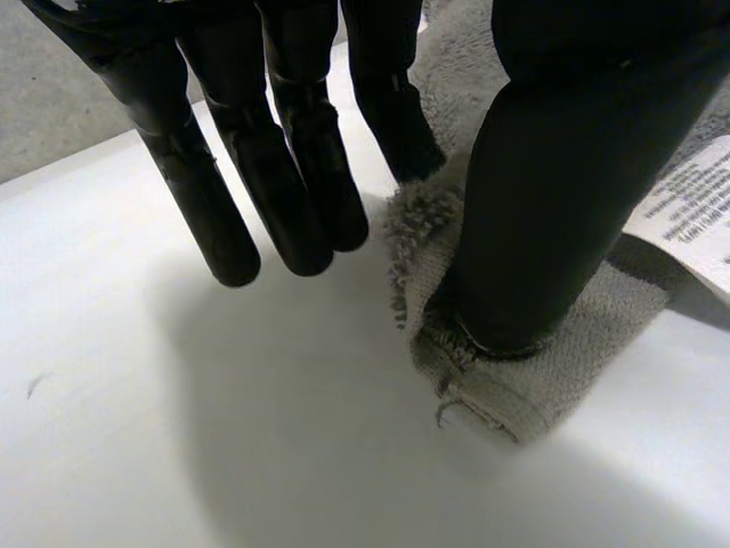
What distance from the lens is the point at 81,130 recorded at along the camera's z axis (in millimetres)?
545

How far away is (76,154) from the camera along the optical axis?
53.8 cm

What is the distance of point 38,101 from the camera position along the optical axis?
1.680 feet

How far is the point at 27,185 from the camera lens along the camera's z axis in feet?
1.551

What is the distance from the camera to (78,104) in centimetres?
53.5

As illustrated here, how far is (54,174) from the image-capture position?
0.484 meters

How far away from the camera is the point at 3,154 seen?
0.509 metres

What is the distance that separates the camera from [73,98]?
0.530m
